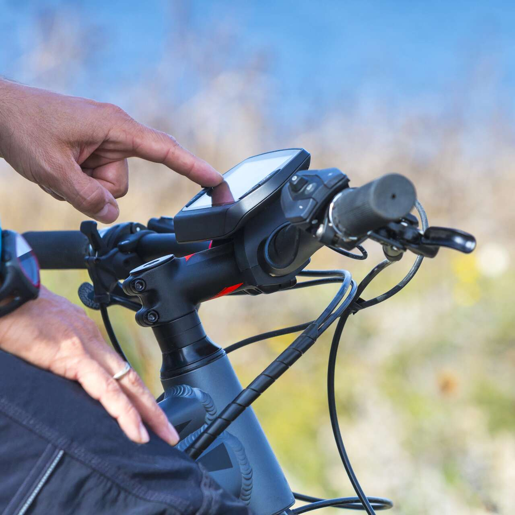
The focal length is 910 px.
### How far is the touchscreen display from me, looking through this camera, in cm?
69.3 cm

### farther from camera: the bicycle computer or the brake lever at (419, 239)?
the bicycle computer

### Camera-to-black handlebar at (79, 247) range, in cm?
77.1 cm

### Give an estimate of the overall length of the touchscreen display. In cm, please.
9.8 cm

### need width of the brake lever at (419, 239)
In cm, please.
2.1 cm

